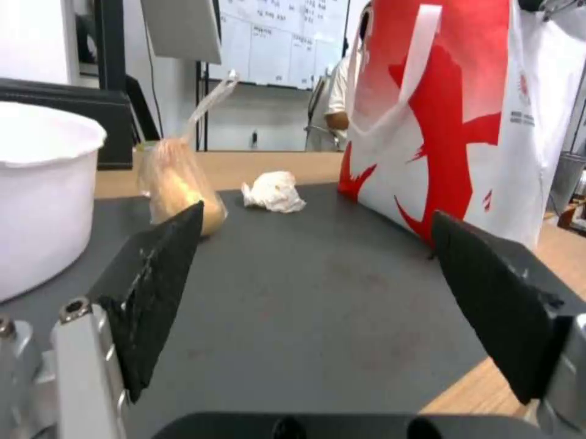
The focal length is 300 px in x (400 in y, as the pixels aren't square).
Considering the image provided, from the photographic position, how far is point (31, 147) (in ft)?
1.111

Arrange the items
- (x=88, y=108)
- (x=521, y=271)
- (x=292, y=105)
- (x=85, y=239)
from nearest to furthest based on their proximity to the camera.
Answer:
(x=521, y=271) < (x=85, y=239) < (x=88, y=108) < (x=292, y=105)

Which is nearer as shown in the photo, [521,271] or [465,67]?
[521,271]

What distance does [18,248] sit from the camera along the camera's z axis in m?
0.230

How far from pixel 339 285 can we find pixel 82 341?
0.280 meters

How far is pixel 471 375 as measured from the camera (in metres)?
0.248

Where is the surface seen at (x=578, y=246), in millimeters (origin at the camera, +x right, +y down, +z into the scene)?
(535, 36, 549)

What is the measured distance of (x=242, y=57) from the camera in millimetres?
2800

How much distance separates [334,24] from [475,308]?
3.602 meters

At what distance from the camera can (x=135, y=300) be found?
0.080 meters

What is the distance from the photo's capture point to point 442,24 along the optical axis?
13.61 inches

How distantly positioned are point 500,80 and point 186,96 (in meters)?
2.851

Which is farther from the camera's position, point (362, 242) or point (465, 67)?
point (362, 242)

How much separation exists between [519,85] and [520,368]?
36.9cm

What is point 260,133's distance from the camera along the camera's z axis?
3322mm

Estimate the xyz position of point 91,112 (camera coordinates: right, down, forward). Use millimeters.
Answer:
(-334, -135, 485)

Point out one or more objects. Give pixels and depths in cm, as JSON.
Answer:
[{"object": "takeout bag", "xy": [488, 122], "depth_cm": 35.0}]

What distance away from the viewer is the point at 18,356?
0.068 meters
